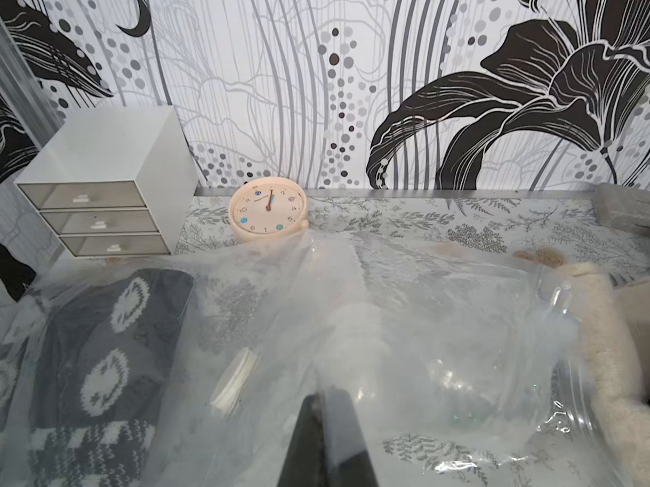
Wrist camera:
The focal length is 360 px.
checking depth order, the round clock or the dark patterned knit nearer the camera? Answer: dark patterned knit
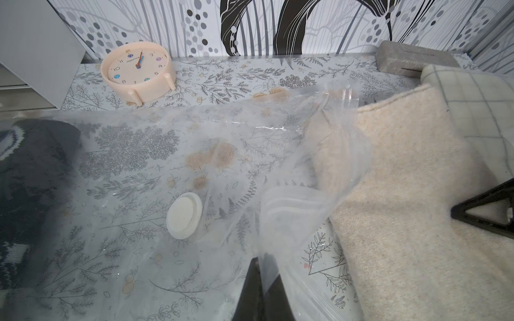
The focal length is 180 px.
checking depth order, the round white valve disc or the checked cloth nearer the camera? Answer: round white valve disc
